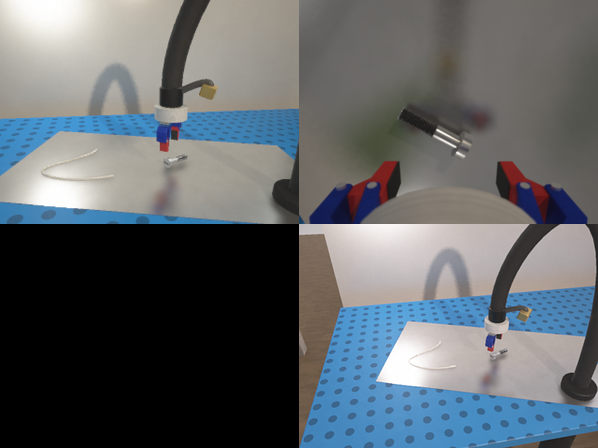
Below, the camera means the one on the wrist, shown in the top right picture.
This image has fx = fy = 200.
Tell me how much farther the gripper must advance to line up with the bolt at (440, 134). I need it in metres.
0.033 m
